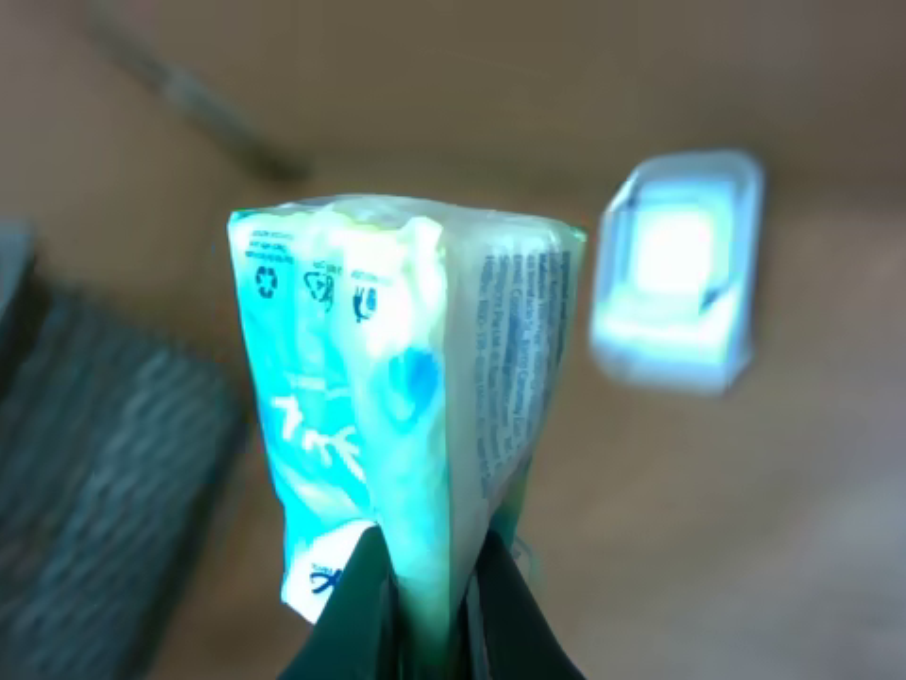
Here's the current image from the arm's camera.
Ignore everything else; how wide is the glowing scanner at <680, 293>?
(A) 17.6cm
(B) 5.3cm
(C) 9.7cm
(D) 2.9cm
C
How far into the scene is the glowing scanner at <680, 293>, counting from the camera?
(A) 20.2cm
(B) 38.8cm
B
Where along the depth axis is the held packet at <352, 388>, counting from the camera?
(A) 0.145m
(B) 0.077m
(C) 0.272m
B
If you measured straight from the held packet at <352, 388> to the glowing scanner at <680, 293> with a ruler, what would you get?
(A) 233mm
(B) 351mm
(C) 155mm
B
